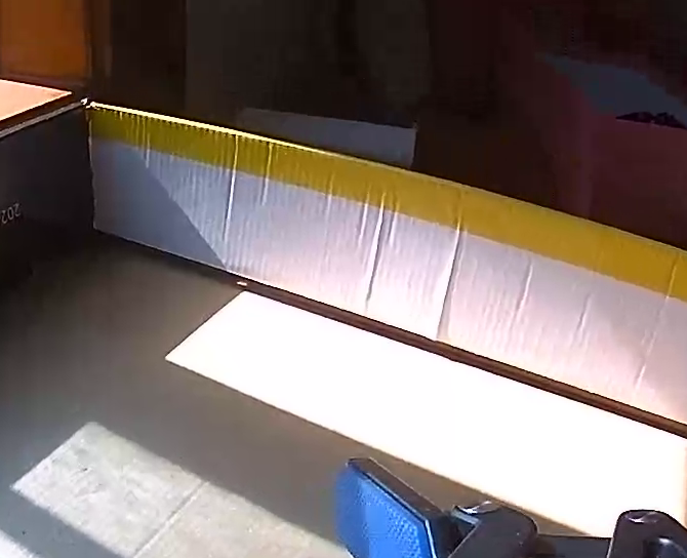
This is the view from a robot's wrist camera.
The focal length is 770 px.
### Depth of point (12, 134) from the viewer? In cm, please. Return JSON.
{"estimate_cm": 40.8}

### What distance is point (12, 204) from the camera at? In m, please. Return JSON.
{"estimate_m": 0.418}

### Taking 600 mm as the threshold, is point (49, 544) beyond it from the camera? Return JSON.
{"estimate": false}

